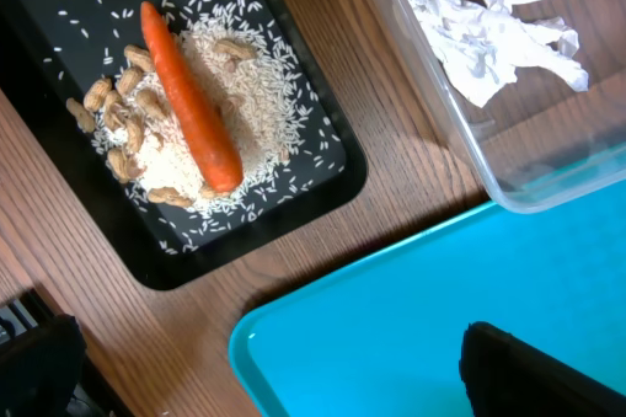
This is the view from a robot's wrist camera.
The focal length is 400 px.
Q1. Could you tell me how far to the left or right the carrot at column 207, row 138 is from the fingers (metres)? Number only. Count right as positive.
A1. -0.043

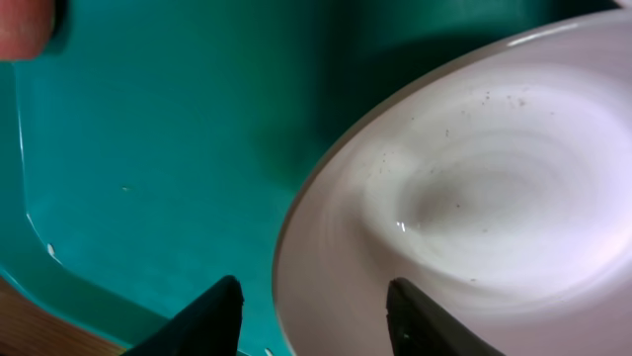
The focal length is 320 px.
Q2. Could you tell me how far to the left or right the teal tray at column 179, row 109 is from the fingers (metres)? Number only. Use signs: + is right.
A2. -0.048

